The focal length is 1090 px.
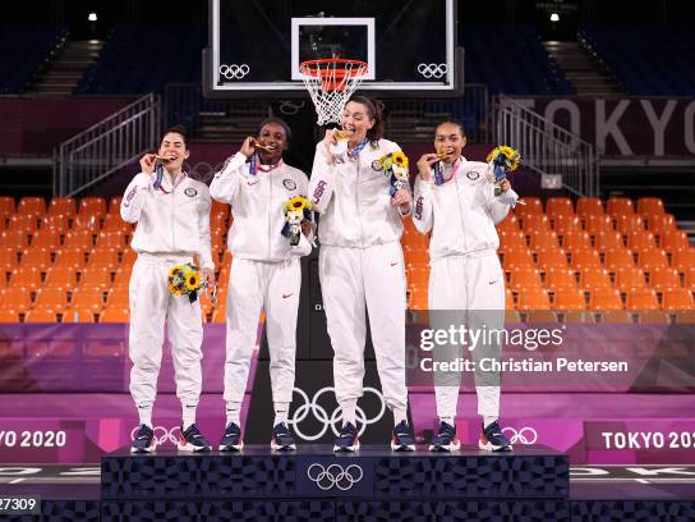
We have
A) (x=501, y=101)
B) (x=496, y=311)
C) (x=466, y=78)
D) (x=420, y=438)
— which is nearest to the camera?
(x=496, y=311)

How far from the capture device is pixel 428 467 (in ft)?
20.8

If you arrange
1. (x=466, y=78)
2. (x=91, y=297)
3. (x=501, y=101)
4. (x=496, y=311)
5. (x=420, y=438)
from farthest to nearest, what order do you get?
(x=466, y=78), (x=501, y=101), (x=91, y=297), (x=420, y=438), (x=496, y=311)

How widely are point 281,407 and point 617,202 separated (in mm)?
8663

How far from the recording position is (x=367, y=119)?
676cm

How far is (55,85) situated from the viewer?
1947 cm

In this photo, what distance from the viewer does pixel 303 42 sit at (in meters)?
7.77

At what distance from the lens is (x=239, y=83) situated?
7.64 m

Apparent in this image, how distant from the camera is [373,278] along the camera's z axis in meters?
6.61

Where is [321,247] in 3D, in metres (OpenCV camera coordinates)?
(-0.16, -0.08, 6.76)

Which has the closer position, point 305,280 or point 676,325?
point 305,280

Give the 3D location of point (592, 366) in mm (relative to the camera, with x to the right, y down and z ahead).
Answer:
(2103, 906, 9416)

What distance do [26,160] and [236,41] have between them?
382 inches

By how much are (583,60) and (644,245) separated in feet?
28.7

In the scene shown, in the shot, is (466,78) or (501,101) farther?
(466,78)

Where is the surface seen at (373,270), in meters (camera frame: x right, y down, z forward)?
(0.16, 0.06, 6.61)

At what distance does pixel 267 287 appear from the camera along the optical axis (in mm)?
6784

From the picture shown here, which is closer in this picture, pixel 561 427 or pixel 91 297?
pixel 561 427

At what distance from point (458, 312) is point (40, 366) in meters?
4.47

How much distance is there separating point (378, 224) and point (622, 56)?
1450 cm

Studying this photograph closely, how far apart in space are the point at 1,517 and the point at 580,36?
1792 centimetres

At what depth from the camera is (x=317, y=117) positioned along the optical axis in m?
7.76

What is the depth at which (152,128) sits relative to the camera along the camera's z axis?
47.9 ft
